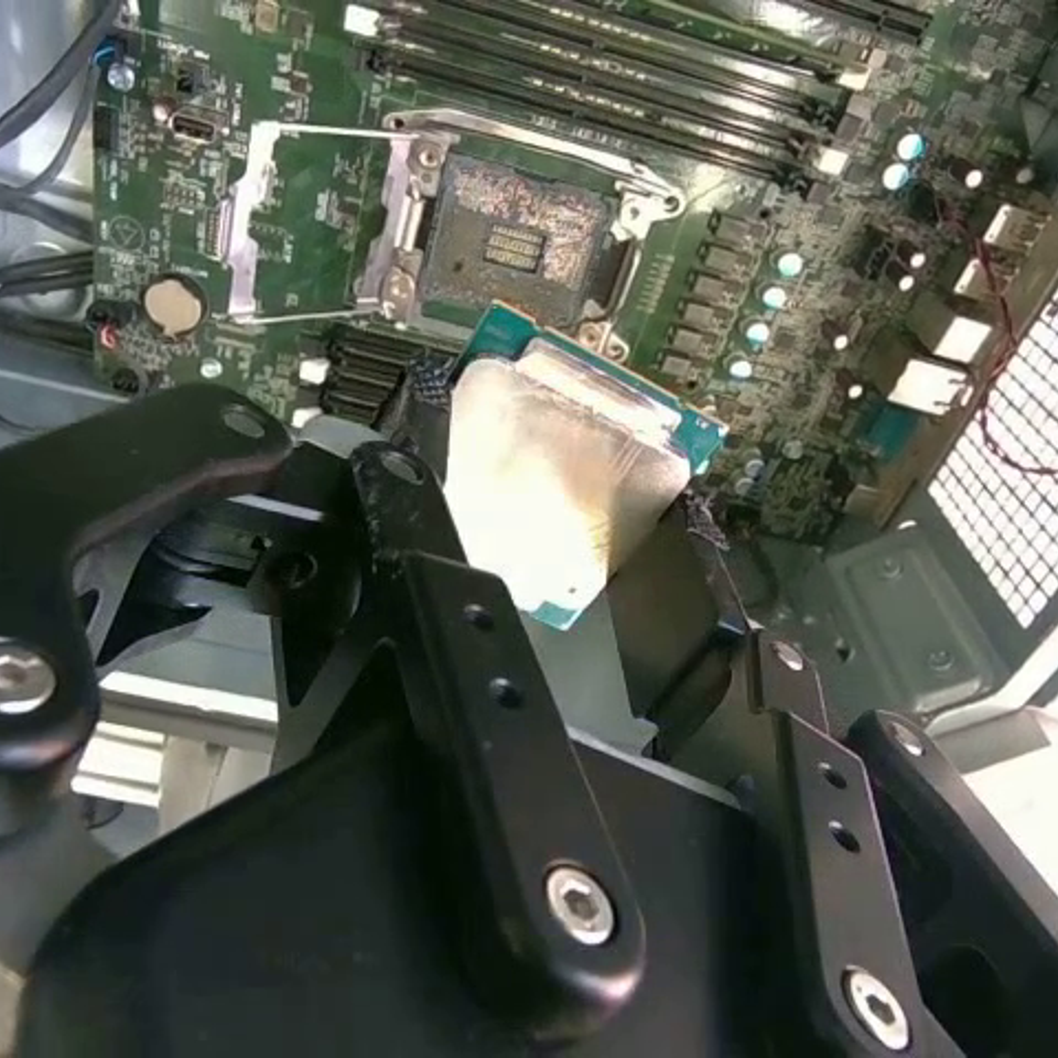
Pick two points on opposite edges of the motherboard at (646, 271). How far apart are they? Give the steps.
Real size ≈ 29.9 cm
Edges: (100, 271), (957, 271)
Size in the image = 957 − 100 = 857 px
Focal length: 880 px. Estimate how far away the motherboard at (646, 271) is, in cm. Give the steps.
Distance from the camera = focal length × real size ÷ size in the image = 880 × 29.9 ÷ 857 = 30.7 cm
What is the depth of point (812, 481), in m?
0.355
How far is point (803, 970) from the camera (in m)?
0.068
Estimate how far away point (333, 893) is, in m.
0.063
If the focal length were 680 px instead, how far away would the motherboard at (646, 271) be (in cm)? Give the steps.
Distance from the camera = focal length × real size ÷ size in the image = 680 × 29.9 ÷ 857 = 23.7 cm
